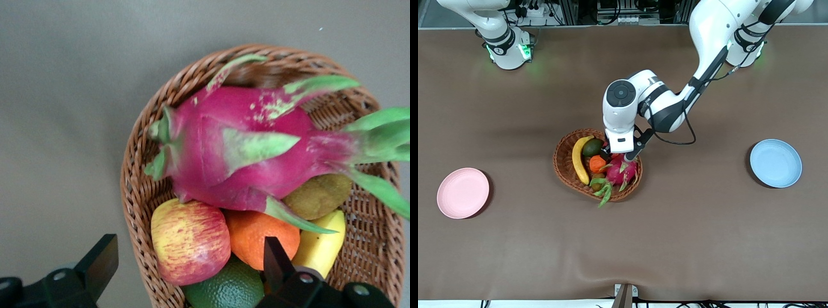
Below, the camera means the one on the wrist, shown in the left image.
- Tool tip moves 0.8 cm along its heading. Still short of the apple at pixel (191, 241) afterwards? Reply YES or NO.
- YES.
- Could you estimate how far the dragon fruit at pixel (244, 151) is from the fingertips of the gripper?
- 0.075 m away.
